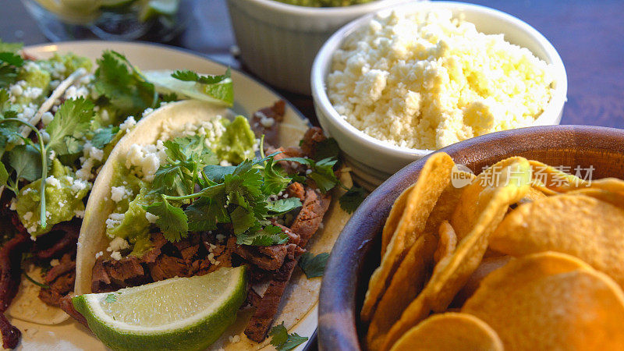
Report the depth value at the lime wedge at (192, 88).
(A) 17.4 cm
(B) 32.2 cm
B

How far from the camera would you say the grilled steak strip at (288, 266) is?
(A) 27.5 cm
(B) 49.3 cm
A

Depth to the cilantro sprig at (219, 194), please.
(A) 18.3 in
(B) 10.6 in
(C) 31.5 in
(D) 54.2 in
B

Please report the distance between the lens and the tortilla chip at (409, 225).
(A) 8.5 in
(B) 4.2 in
A

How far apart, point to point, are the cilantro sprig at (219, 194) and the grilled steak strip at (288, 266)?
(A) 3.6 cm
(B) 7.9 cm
A

